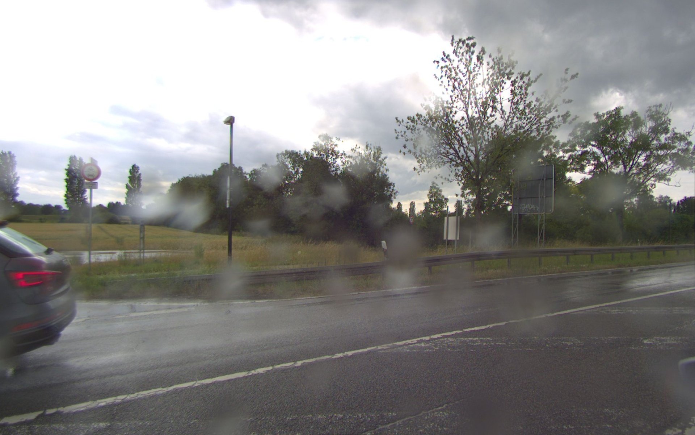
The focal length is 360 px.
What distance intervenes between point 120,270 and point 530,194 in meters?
22.4

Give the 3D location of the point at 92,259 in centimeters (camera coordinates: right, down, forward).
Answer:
(-251, 37, 347)

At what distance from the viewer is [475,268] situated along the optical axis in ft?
39.9

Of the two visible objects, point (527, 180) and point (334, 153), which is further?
point (334, 153)

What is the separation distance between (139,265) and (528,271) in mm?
11837

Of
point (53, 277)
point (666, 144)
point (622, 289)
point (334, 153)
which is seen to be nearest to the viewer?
point (53, 277)

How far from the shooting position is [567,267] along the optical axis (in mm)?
13308

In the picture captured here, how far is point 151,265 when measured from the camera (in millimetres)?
3736

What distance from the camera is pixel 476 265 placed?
13.0 meters

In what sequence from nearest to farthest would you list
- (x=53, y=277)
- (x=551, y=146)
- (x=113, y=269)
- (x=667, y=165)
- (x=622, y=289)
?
1. (x=53, y=277)
2. (x=113, y=269)
3. (x=622, y=289)
4. (x=667, y=165)
5. (x=551, y=146)

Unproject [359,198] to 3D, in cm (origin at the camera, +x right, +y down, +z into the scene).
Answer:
(101, -209, 3644)

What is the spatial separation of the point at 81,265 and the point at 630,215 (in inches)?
2466

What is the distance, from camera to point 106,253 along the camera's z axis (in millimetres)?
3541

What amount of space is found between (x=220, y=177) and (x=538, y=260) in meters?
53.2

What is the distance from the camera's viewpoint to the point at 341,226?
3486cm

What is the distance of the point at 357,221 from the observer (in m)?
34.9

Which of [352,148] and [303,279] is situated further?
[352,148]

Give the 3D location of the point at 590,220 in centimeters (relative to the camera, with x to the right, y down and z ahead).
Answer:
(3551, 6, 5267)

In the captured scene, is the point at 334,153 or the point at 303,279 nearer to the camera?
the point at 303,279

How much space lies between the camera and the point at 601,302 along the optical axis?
7.07m

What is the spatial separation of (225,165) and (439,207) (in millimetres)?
36954

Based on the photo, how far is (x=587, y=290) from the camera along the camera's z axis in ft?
26.2

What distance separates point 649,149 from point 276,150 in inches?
1499
